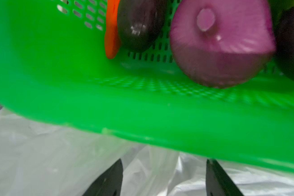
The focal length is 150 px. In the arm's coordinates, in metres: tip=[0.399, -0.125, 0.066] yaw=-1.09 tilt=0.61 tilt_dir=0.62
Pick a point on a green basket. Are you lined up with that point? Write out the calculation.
Green basket: pixel (37, 45)
Spot straight below the gripper: (166, 145)
Error right in the picture ~ -0.077 m
Error up in the picture ~ 0.072 m
Picture right, in the arm's axes = (cos(yaw), sin(yaw)) = (cos(-1.09), sin(-1.09)) = (0.462, -0.887)
Picture up, in the arm's axes = (-sin(yaw), cos(yaw)) = (0.887, 0.462)
Move = error right * picture right + error up * picture up = -0.077 * (0.462, -0.887) + 0.072 * (0.887, 0.462) = (0.028, 0.102) m
New position = tip + move = (0.399, -0.125) + (0.028, 0.102) = (0.427, -0.023) m
Distance to move = sqrt(0.028**2 + 0.102**2) = 0.106 m
Lined up (within 0.02 m)? 0.106 >= 0.02, so no
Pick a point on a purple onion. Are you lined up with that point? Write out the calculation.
Purple onion: pixel (221, 29)
Spot straight below the gripper: (166, 145)
Error right in the picture ~ 0.035 m
Error up in the picture ~ 0.076 m
Picture right, in the arm's axes = (cos(yaw), sin(yaw)) = (cos(-1.09), sin(-1.09)) = (0.462, -0.887)
Picture up, in the arm's axes = (-sin(yaw), cos(yaw)) = (0.887, 0.462)
Move = error right * picture right + error up * picture up = 0.035 * (0.462, -0.887) + 0.076 * (0.887, 0.462) = (0.084, 0.004) m
New position = tip + move = (0.399, -0.125) + (0.084, 0.004) = (0.483, -0.121) m
Distance to move = sqrt(0.084**2 + 0.004**2) = 0.084 m
Lined up (within 0.02 m)? 0.084 >= 0.02, so no
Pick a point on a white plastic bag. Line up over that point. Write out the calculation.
White plastic bag: pixel (14, 173)
Spot straight below the gripper: (166, 145)
Error right in the picture ~ -0.167 m
Error up in the picture ~ -0.032 m
Picture right, in the arm's axes = (cos(yaw), sin(yaw)) = (cos(-1.09), sin(-1.09)) = (0.462, -0.887)
Picture up, in the arm's axes = (-sin(yaw), cos(yaw)) = (0.887, 0.462)
Move = error right * picture right + error up * picture up = -0.167 * (0.462, -0.887) + (-0.032) * (0.887, 0.462) = (-0.106, 0.133) m
New position = tip + move = (0.399, -0.125) + (-0.106, 0.133) = (0.293, 0.008) m
Distance to move = sqrt((-0.106)**2 + 0.133**2) = 0.170 m
Already lined up (within 0.02 m)? 0.170 >= 0.02, so no
